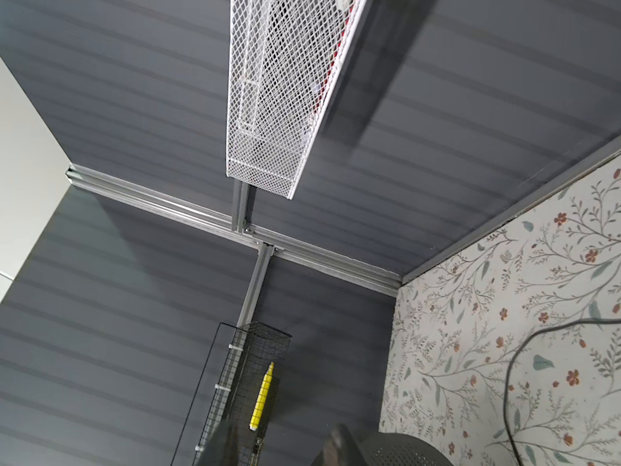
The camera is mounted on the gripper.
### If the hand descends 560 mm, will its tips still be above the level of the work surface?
No

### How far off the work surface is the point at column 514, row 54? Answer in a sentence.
Relative to the work surface, the height of the point at column 514, row 54 is 158 mm.

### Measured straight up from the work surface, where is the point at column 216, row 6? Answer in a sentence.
Measured up from the work surface, the point at column 216, row 6 is at 508 mm.

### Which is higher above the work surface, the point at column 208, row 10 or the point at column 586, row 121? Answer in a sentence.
Of the point at column 208, row 10 and the point at column 586, row 121, the point at column 208, row 10 is higher.

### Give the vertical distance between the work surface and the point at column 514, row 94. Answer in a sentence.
The point at column 514, row 94 is 123 mm above the work surface.

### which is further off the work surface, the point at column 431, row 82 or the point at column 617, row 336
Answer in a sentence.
The one that's higher is the point at column 431, row 82.

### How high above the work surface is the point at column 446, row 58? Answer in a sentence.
Relative to the work surface, the height of the point at column 446, row 58 is 221 mm.

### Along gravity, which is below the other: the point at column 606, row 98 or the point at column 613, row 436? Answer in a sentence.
The one that's lower is the point at column 613, row 436.

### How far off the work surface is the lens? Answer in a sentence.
The lens's height over the work surface is 363 mm.

